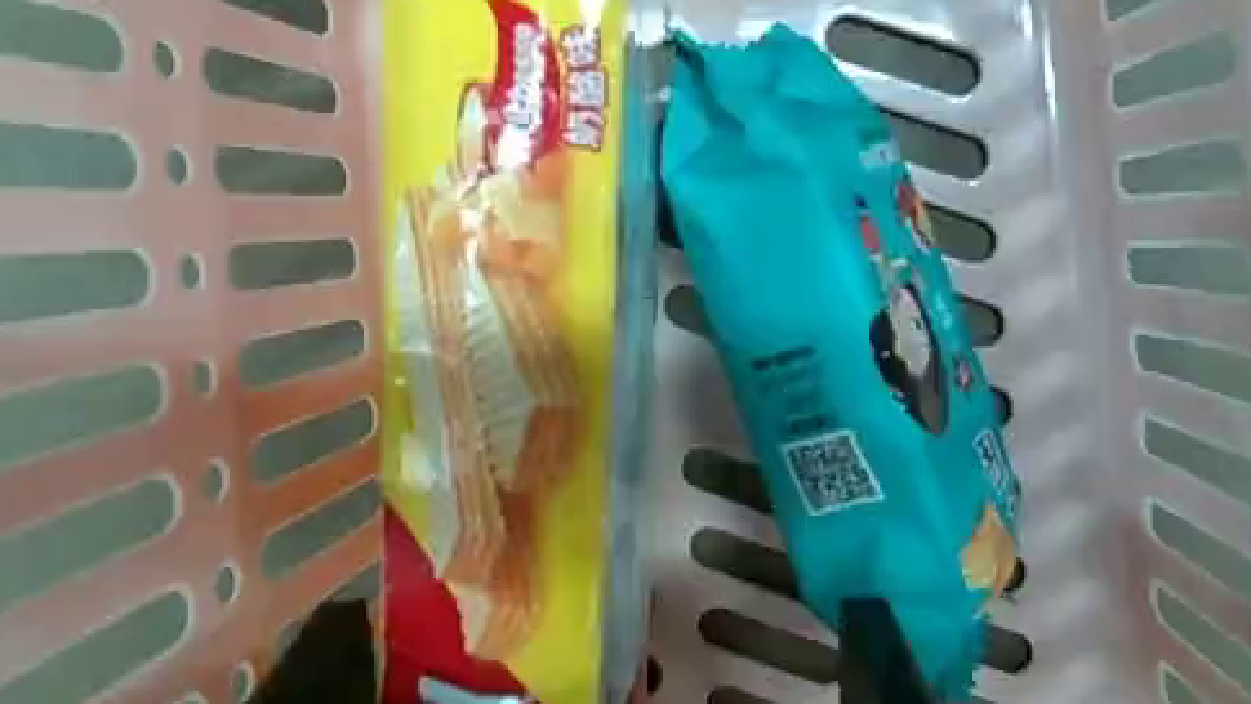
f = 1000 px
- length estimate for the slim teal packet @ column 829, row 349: 12.5 cm
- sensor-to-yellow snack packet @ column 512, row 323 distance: 12.7 cm
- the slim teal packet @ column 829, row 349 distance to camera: 17.2 cm
